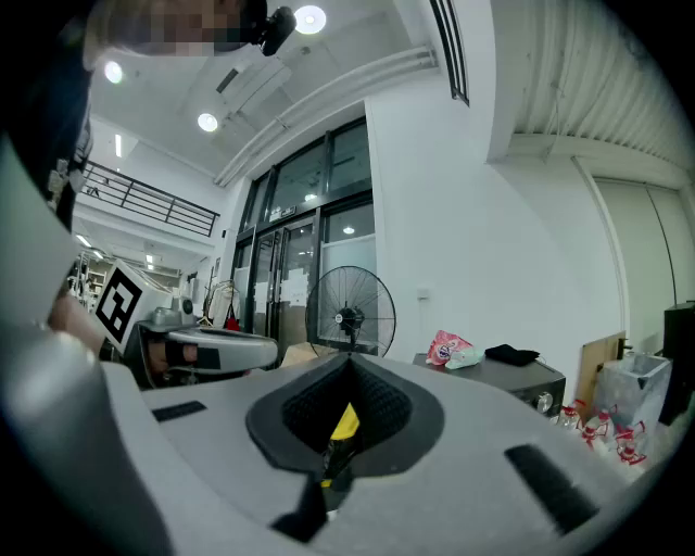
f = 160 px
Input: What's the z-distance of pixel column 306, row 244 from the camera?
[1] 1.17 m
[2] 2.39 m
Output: 2
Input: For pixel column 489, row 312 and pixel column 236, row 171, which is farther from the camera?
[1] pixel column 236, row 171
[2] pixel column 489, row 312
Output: 1
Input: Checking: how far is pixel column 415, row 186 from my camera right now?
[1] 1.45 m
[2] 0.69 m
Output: 1
